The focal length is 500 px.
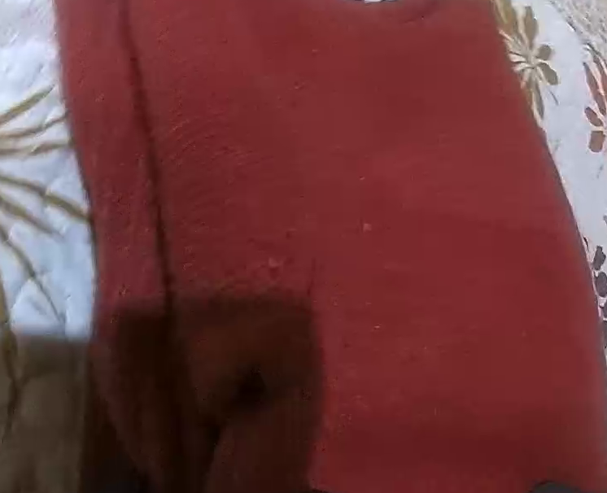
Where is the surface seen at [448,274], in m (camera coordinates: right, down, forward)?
(0.056, 0.009, 0.186)

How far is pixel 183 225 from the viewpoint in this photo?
13.2 cm

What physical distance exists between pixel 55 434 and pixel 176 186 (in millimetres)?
77

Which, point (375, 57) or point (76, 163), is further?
point (375, 57)

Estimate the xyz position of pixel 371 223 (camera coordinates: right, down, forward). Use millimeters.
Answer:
(23, -8, 171)

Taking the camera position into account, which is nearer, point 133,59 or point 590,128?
point 133,59

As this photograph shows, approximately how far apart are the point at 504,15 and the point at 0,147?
37.4 cm

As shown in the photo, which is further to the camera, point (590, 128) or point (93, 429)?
point (590, 128)

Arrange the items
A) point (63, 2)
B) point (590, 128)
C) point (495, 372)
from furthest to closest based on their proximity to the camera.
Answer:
point (590, 128), point (495, 372), point (63, 2)

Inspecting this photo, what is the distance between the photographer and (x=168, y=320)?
122 mm

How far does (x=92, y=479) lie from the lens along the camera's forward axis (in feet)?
0.39

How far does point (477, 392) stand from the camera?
17.7cm

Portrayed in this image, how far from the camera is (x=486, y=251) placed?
7.90 inches

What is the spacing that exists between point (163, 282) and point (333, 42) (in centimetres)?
12.4

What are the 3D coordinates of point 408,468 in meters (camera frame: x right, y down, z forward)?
(0.038, 0.073, 0.157)

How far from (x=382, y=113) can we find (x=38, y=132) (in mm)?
126

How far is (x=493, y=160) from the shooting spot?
8.77 inches

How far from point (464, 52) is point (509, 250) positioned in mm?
108

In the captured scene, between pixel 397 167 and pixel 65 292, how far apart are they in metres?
0.13

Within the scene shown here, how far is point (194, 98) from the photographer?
0.14 meters

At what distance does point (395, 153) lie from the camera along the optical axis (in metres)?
0.19

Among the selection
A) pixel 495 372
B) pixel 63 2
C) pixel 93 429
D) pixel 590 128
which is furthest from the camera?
pixel 590 128

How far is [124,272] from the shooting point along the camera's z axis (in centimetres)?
12.5
